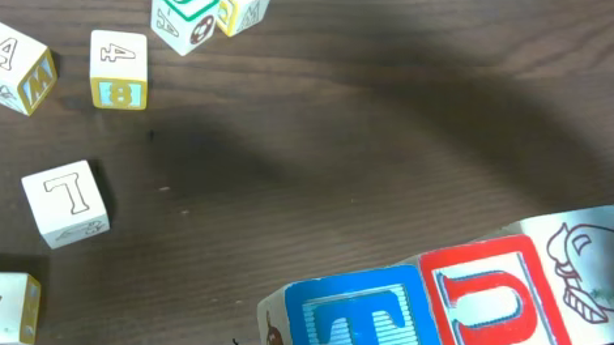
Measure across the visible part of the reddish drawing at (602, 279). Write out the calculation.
Actual size ~ 2.0 cm
Edges: (584, 224), (613, 312)
Apparent size = sqrt((613 - 584)**2 + (312 - 224)**2) = 93 px
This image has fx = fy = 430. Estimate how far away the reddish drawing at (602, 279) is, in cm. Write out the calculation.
Depth = focal length * actual size / apparent size = 430 * 2.0 / 93 = 9.2 cm
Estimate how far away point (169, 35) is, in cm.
26.1
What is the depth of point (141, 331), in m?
0.214
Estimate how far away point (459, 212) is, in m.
0.289
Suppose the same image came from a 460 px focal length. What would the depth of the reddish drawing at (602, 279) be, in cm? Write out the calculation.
Depth = focal length * actual size / apparent size = 460 * 2.0 / 93 = 9.9 cm
